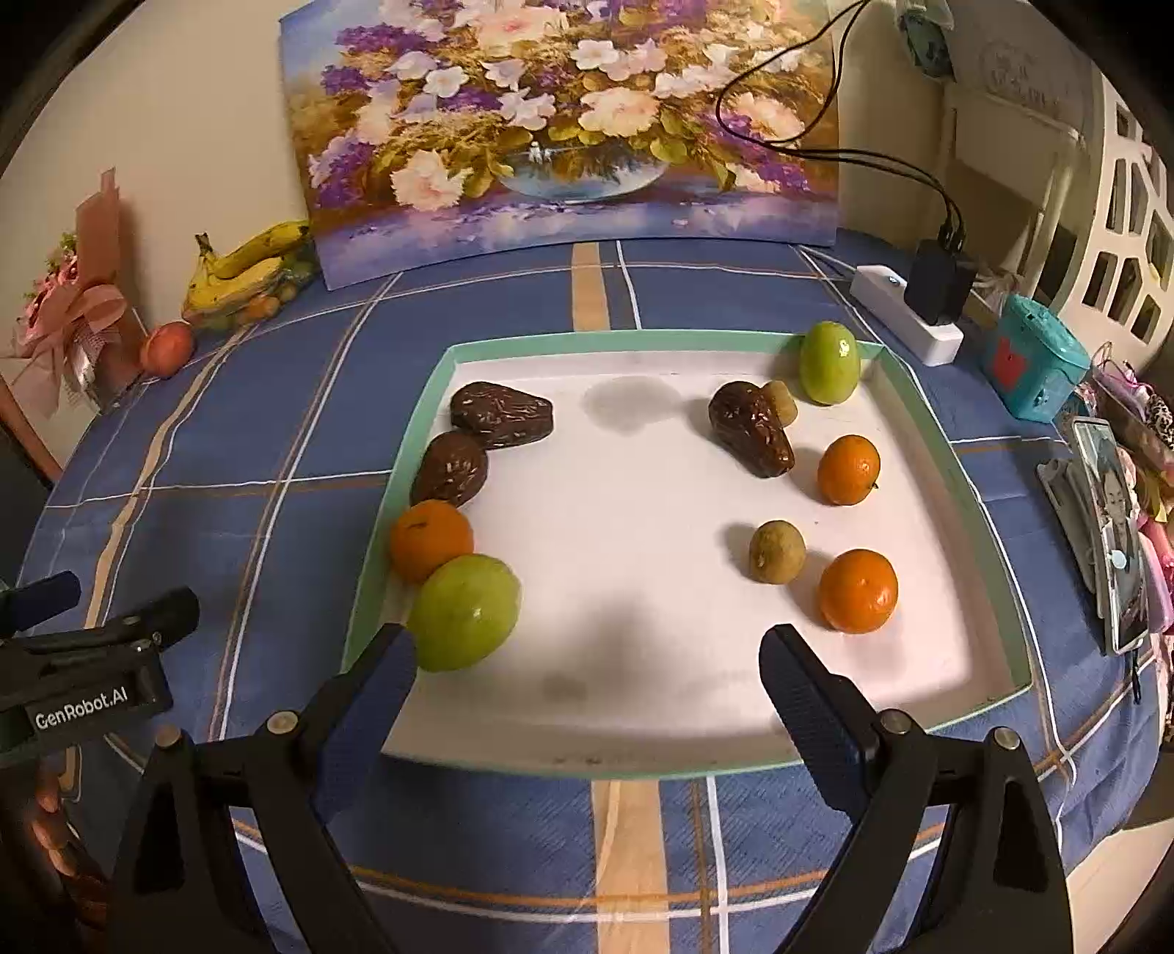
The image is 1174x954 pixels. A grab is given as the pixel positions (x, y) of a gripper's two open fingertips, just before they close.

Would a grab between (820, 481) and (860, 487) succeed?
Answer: No

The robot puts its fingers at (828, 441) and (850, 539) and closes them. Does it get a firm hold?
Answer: Yes

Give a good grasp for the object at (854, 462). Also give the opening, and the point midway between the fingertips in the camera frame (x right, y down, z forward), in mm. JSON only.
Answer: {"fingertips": [[798, 459], [880, 513]], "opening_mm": 53, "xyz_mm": [129, -9, 202]}

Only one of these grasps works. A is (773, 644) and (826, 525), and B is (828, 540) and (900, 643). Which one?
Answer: B

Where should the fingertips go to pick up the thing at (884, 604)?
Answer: [[820, 674], [839, 534]]

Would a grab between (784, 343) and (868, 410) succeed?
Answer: No

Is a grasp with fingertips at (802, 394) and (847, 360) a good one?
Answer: Yes

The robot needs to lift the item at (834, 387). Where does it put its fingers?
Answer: [[772, 351], [880, 399]]

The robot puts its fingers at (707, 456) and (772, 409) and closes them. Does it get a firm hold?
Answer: Yes

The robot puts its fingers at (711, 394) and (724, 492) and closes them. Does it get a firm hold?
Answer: No

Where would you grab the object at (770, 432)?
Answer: [[712, 465], [786, 417]]

